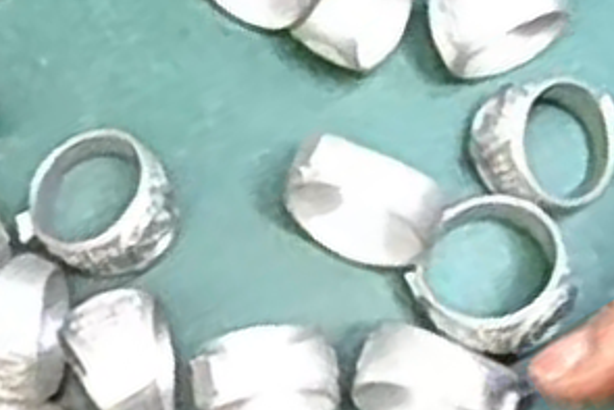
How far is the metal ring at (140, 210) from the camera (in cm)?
26.2
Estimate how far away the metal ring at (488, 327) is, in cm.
25.8
